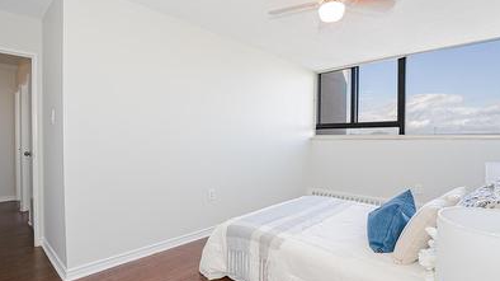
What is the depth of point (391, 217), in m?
1.725
